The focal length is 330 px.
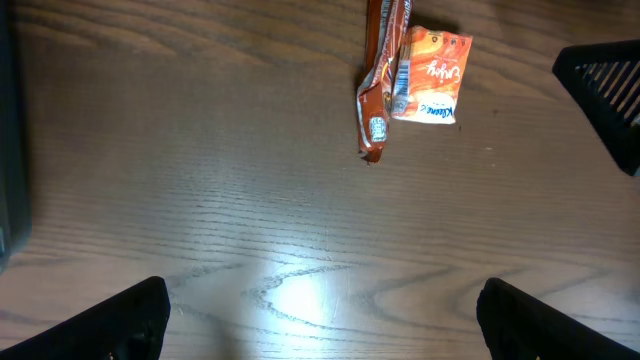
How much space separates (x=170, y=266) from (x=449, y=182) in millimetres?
278

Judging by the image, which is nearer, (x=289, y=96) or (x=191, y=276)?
(x=289, y=96)

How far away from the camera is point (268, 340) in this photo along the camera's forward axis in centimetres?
33.2

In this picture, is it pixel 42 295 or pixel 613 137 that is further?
pixel 42 295

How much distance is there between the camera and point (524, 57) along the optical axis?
11.83 inches

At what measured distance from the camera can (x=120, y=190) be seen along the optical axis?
279 millimetres

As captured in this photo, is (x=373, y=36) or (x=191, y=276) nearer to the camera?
(x=373, y=36)

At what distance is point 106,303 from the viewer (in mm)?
74

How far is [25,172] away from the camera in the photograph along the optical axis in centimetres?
26.5

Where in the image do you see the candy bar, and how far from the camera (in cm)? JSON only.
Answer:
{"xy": [378, 81], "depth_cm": 25.4}

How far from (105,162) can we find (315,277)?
215 millimetres

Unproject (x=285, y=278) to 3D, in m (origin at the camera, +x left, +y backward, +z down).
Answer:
(0.037, -0.319, 0.096)

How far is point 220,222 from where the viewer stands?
0.297 metres

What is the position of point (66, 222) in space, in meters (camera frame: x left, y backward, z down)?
(0.223, -0.279, 0.036)

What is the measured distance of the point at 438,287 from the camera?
1.132ft

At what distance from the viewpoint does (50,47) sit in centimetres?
24.8

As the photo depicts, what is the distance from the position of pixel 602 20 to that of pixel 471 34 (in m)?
0.132

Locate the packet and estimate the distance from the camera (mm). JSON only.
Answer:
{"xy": [431, 74], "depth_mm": 259}

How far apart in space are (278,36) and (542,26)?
242 mm
